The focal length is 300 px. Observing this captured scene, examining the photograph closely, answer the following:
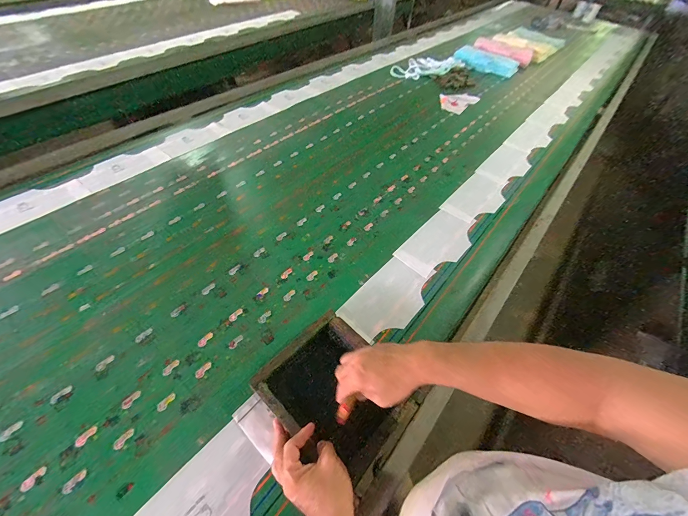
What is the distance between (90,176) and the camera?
946mm

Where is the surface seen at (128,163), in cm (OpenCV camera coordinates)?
(-71.9, -31.6, 100.9)

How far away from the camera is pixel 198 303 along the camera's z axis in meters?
0.68

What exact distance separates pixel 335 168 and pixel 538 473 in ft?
3.00

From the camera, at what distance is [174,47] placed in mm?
1708

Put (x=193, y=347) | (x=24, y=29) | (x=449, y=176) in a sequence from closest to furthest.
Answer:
(x=193, y=347) → (x=449, y=176) → (x=24, y=29)

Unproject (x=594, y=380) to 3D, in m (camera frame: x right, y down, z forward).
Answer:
(0.291, 0.143, 0.352)

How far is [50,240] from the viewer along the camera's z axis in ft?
2.58

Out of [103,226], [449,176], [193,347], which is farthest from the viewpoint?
[449,176]

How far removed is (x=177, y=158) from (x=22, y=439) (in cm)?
85.2

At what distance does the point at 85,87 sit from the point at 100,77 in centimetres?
8.8

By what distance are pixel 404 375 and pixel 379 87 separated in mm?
1569

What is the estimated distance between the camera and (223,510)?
1.536 ft

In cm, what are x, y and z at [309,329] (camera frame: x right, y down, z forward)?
(-7.0, 14.5, 61.4)

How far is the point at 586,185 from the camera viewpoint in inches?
43.19

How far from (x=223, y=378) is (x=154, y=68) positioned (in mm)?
1836

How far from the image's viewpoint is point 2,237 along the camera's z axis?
0.79m

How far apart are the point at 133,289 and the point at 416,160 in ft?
3.09

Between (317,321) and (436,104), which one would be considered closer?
(317,321)

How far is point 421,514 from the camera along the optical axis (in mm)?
376

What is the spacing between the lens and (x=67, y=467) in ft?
1.60

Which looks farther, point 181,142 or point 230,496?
point 181,142

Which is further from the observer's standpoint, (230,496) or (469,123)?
(469,123)
